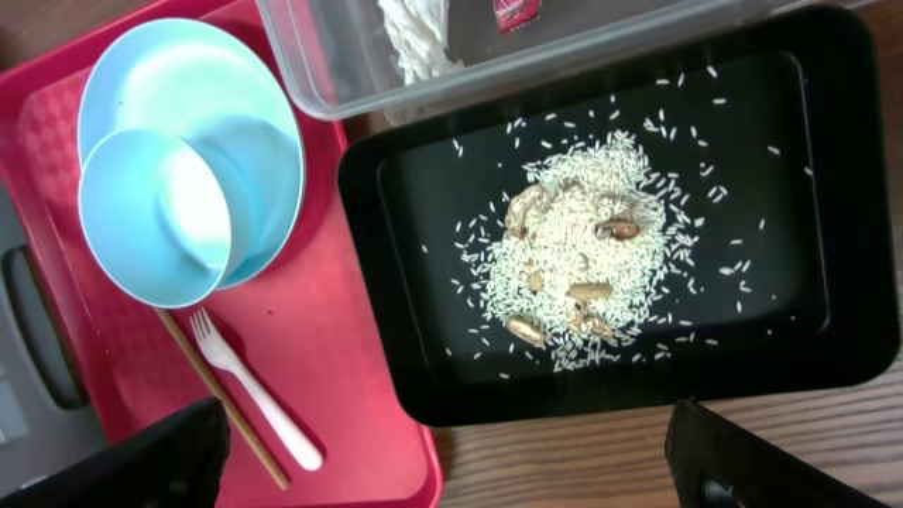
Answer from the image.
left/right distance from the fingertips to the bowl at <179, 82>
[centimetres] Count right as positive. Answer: -19.0
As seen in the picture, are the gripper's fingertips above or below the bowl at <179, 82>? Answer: Below.
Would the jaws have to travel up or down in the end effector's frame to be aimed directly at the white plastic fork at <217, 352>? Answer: down
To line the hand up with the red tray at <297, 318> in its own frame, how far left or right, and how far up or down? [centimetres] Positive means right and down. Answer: [-11.5, 11.7]
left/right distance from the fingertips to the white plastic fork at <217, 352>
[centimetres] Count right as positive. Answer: -18.1
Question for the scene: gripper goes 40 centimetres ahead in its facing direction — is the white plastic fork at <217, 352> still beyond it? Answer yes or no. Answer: No.
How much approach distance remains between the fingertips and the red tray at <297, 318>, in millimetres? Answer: 220
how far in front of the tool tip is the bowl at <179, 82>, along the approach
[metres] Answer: 0.267
